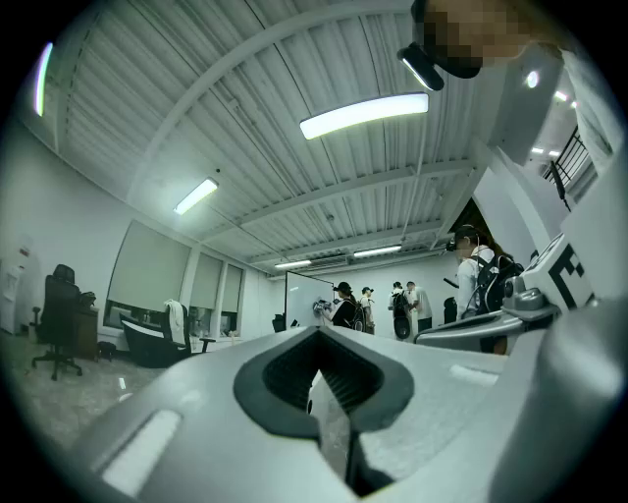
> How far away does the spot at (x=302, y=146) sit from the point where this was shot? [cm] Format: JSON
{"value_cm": 147.3}
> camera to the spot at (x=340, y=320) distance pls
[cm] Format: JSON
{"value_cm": 178.8}
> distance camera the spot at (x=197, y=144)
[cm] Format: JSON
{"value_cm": 122.4}
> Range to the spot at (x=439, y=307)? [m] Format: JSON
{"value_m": 3.183}
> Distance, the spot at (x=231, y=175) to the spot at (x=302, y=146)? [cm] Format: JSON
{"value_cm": 103.5}
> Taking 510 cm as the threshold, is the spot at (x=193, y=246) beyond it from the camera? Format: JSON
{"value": false}
